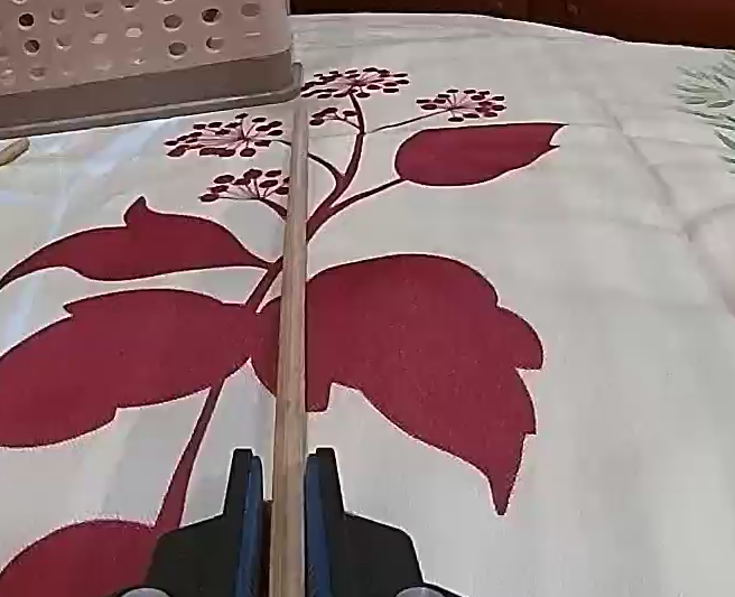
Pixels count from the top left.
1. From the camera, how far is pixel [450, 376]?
Roughly 15.7 cm.
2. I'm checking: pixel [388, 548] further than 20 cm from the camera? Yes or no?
no
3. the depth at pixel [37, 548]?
It's roughly 11.9 cm from the lens.
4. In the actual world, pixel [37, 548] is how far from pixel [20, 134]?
I get 27.4 cm.
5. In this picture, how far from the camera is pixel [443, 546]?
It's roughly 12.0 cm from the lens.
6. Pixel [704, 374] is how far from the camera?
Looks like 15.2 cm.
